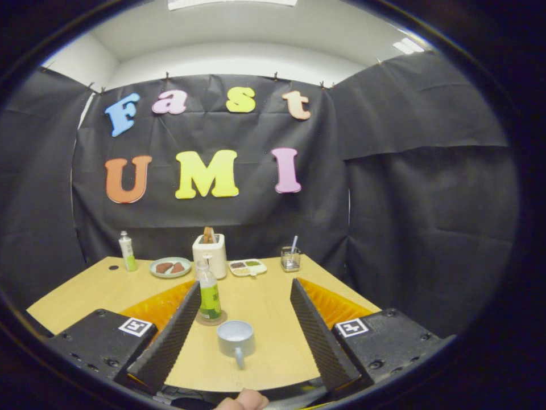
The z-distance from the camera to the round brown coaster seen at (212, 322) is 0.380 metres.
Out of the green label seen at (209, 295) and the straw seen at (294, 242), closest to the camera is the green label.
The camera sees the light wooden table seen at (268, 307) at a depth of 0.487 metres.
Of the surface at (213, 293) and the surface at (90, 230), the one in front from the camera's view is the surface at (213, 293).
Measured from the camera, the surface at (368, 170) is 0.969 metres away.
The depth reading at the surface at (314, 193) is 1.109 metres.
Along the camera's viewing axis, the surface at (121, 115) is 0.754 metres out.
